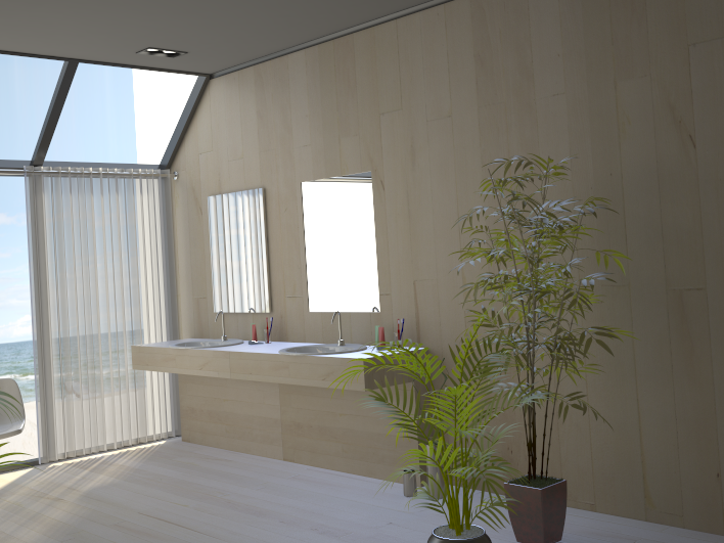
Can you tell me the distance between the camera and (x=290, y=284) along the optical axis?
613 cm

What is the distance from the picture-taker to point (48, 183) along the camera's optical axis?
20.6 feet

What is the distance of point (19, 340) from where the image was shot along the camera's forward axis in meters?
15.9

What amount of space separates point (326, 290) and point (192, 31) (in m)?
1.84

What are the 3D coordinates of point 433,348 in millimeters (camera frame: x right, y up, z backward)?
(405, -439, -5278)

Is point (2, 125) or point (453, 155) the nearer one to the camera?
point (453, 155)

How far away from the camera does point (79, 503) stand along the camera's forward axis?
5191 millimetres

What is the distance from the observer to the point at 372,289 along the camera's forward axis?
18.4 ft

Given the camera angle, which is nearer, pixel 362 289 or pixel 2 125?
pixel 362 289

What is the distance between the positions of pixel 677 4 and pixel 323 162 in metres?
2.43

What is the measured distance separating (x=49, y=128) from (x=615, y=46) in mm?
3819

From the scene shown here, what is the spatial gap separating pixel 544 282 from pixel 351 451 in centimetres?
213

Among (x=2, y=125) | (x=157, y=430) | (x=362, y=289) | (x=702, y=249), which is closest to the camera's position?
(x=702, y=249)

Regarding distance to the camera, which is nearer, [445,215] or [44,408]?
[445,215]

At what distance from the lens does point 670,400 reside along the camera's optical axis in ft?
14.1

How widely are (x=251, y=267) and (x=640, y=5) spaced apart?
10.5 feet

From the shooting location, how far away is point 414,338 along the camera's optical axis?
212 inches

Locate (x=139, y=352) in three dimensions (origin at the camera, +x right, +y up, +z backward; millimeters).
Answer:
(-1625, -590, -6549)

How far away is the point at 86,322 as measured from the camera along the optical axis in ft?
21.3

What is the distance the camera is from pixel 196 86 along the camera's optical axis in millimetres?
6705

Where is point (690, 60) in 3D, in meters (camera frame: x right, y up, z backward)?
(1.47, 0.94, -4.13)

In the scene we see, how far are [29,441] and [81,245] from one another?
10.8 m

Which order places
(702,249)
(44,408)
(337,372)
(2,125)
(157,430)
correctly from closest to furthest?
(702,249) < (337,372) < (44,408) < (157,430) < (2,125)
